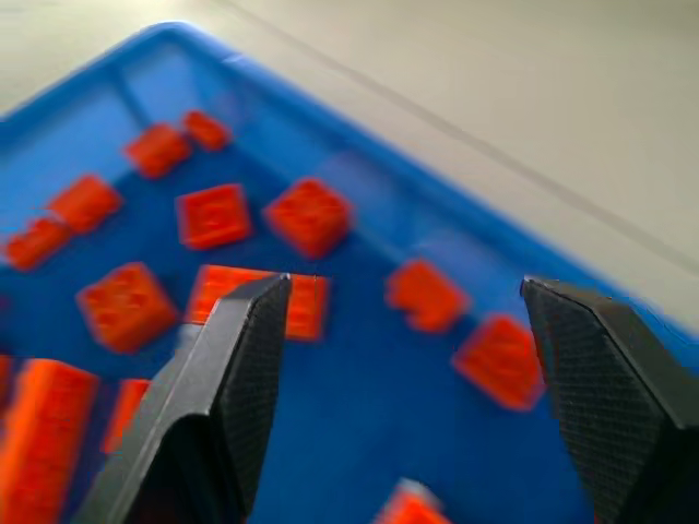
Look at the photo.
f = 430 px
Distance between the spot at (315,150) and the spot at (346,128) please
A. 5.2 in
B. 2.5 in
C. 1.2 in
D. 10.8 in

C. 1.2 in

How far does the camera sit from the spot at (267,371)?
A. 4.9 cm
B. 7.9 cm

B. 7.9 cm

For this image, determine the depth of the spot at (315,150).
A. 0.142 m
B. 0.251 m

B. 0.251 m

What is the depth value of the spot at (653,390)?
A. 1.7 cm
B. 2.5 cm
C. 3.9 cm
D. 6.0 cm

D. 6.0 cm

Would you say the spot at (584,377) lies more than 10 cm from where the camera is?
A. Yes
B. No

B. No

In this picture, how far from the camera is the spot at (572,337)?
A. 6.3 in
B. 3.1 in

B. 3.1 in

